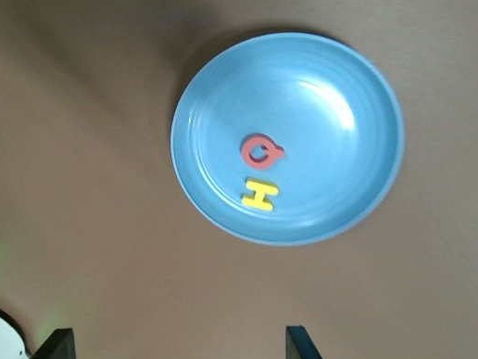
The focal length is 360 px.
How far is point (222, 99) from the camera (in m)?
0.313
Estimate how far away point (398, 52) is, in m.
0.277
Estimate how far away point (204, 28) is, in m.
0.294
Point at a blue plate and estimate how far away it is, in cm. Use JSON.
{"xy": [343, 80], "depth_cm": 28.6}
